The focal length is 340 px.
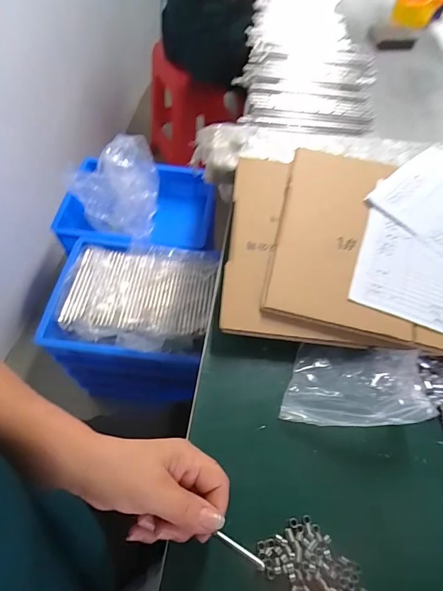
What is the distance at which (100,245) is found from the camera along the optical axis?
91.5 centimetres

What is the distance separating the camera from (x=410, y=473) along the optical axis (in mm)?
347

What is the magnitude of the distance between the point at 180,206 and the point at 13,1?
0.648 metres

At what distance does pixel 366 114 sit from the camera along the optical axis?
0.582 meters

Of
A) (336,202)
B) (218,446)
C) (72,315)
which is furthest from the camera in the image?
(72,315)

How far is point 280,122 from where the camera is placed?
58.7cm

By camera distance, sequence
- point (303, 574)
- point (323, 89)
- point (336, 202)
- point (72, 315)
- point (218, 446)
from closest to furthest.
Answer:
point (303, 574), point (218, 446), point (336, 202), point (323, 89), point (72, 315)

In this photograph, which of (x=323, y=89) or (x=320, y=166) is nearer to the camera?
(x=320, y=166)

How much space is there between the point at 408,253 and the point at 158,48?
1.413m

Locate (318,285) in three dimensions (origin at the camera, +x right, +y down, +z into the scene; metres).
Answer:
(0.113, -0.012, 0.403)

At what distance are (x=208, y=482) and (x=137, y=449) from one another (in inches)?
2.51

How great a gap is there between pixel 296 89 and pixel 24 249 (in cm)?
115.5

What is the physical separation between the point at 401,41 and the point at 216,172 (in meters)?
0.642

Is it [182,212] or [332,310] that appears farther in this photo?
[182,212]

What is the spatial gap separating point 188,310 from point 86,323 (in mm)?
232

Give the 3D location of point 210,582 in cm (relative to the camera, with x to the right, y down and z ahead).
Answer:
(-0.9, 23.7, 28.4)

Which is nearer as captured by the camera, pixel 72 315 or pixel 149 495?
pixel 149 495

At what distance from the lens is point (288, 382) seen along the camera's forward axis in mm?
379

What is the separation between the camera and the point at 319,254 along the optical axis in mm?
424

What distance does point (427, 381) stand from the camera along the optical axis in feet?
1.231

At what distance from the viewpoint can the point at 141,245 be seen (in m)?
0.899

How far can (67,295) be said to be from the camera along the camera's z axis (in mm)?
828

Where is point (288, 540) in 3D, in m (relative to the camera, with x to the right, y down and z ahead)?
(0.059, 0.215, 0.302)
